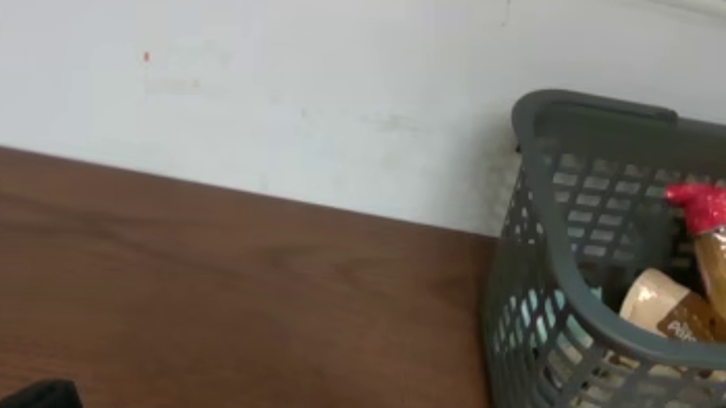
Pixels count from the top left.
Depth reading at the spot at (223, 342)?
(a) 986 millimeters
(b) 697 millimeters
b
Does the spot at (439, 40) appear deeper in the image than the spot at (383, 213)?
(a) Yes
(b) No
b
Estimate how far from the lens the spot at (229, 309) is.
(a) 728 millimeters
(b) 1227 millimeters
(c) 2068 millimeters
a
